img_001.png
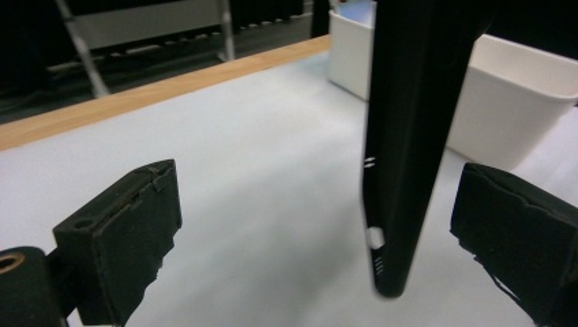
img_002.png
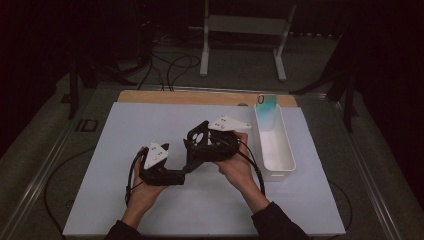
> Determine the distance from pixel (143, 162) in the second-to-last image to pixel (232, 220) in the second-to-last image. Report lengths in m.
about 0.122 meters
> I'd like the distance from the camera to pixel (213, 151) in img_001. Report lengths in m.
about 0.315 meters
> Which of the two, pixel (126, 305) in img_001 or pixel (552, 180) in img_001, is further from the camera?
pixel (552, 180) in img_001
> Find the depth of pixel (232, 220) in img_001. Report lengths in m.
about 0.252 meters
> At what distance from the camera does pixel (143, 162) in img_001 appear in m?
about 0.301 meters
